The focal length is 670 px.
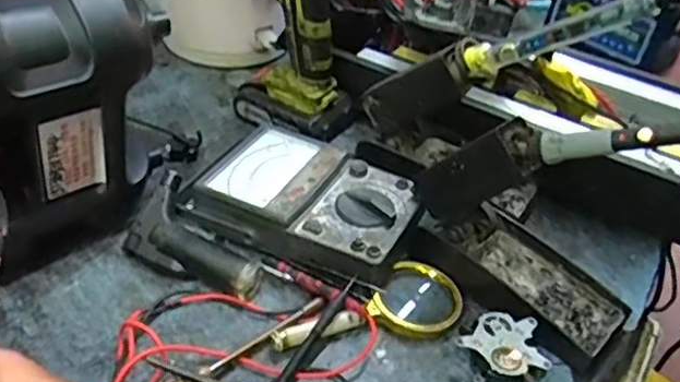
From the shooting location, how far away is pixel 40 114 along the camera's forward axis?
42.6cm

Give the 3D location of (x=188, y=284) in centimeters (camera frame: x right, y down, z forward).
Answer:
(-11.7, 7.2, 51.2)

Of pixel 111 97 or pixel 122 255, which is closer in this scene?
pixel 111 97

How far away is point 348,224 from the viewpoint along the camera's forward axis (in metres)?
0.52

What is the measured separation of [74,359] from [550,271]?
368mm

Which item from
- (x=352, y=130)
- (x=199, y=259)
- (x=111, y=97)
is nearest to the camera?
(x=111, y=97)

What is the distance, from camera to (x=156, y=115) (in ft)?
2.25

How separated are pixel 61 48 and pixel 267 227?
0.20 meters

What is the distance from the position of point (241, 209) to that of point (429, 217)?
155mm

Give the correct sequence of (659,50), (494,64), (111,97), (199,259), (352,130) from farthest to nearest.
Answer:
(659,50) > (352,130) > (494,64) > (199,259) > (111,97)

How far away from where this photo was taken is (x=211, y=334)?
0.48 metres

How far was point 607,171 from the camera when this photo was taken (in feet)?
1.98

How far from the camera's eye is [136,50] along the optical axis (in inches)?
17.64

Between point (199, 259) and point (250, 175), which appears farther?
point (250, 175)

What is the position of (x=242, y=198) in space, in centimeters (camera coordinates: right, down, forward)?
(-7.8, 0.6, 53.7)

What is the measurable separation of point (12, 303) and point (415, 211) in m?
0.32

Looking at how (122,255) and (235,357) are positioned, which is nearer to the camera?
(235,357)

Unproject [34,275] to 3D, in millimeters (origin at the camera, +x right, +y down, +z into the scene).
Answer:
(-235, 65, 506)

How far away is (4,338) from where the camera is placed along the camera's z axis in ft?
1.52

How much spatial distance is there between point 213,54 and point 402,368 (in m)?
0.44

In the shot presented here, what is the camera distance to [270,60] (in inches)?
30.28

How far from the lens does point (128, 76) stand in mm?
449

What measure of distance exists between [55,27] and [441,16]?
1.182 ft
